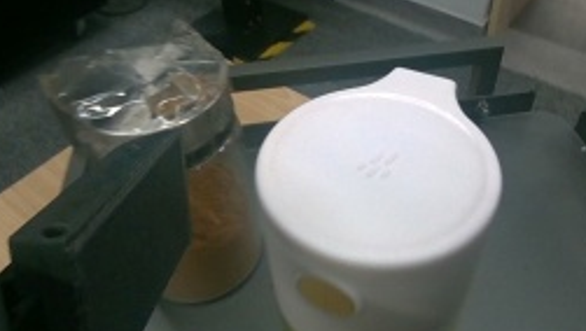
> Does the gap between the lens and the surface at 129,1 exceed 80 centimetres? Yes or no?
yes
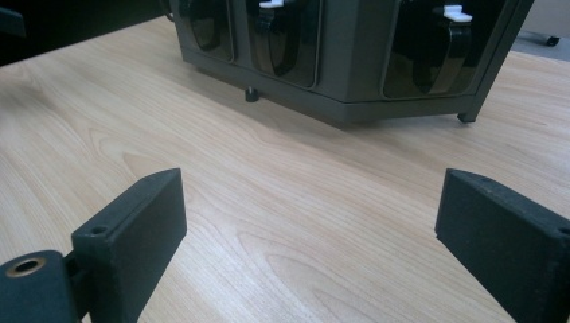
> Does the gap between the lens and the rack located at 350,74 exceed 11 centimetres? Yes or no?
yes
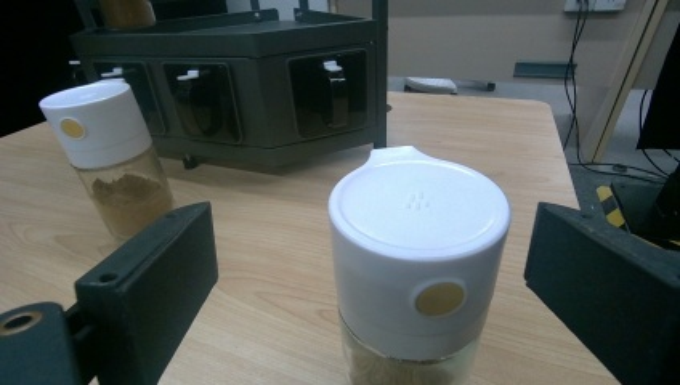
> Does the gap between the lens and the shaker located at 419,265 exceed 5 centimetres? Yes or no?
yes
